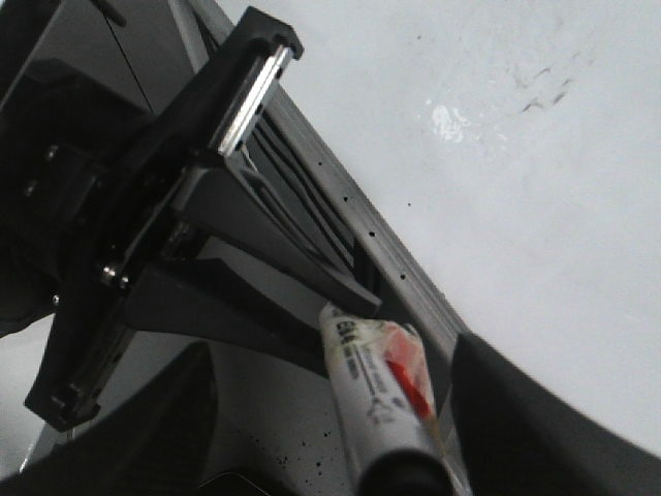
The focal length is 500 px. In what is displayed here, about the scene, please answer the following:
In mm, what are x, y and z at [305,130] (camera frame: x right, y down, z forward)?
(-19, -70, 331)

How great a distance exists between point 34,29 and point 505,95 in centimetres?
19.3

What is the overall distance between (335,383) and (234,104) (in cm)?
9.9

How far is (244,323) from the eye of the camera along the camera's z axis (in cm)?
15.4

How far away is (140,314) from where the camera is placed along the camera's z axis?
0.156 meters

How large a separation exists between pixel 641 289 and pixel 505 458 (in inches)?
5.68

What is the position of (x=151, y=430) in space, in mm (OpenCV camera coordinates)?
(-28, 29, 77)

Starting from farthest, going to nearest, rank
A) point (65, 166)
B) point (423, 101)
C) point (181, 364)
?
point (423, 101) > point (65, 166) > point (181, 364)

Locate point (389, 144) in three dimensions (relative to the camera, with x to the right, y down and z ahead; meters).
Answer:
(0.031, -0.053, 0.285)

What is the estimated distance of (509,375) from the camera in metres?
0.091

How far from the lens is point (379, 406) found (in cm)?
9.5

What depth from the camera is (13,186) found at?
15.8 centimetres

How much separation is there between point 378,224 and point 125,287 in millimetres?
156

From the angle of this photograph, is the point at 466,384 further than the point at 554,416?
Yes

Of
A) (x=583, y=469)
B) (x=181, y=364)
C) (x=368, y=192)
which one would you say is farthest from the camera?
(x=368, y=192)

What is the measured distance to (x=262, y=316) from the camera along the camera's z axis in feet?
0.518

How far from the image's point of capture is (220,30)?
0.401 meters

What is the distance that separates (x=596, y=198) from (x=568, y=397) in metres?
0.083

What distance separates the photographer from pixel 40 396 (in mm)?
168

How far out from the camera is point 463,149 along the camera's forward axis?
25.3cm

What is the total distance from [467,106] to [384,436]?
204 millimetres

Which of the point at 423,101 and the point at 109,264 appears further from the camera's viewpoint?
the point at 423,101
